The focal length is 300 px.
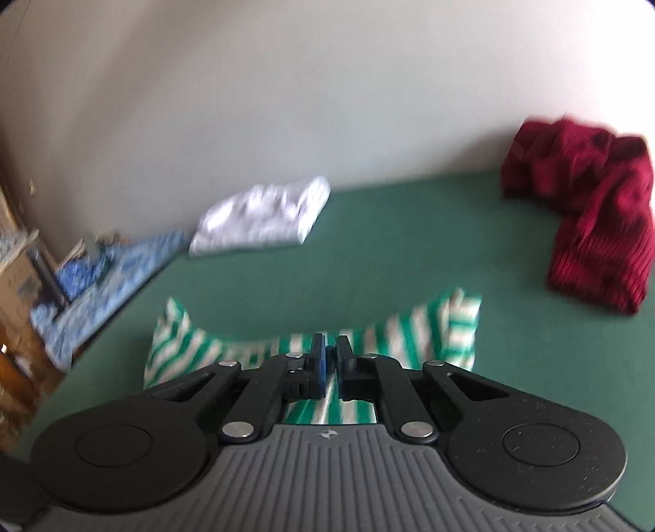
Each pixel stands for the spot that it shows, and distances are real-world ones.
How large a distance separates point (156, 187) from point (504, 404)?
0.936m

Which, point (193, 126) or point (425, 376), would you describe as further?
point (193, 126)

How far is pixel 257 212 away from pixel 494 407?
19.66 inches

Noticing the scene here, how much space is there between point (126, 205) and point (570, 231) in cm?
114.0

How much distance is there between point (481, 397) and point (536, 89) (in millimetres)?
551

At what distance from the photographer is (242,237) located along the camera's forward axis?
1.617ft

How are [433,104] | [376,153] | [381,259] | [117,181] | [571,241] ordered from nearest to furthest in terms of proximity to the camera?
1. [571,241]
2. [381,259]
3. [433,104]
4. [376,153]
5. [117,181]

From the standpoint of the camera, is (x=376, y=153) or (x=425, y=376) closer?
(x=425, y=376)

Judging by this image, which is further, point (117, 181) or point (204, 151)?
point (117, 181)

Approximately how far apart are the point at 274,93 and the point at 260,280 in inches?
15.16

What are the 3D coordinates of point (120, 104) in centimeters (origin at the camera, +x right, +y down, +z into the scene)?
(-60.6, -47.1, 62.0)

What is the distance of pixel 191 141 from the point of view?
0.642 m

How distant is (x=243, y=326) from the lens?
32.7cm

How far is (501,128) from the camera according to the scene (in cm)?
43.7

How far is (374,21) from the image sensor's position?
392 millimetres

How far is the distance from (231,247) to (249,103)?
0.311 metres

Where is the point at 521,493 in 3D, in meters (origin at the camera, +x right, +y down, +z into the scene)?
(0.033, 0.040, 0.035)

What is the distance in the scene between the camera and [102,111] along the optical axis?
0.648 metres

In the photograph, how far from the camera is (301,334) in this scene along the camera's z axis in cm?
28.9

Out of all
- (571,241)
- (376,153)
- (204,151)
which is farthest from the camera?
(204,151)

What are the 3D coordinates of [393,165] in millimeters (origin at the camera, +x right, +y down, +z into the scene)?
(115, -197, 549)

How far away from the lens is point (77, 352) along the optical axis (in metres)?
0.439

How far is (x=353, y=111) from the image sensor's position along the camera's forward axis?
509mm
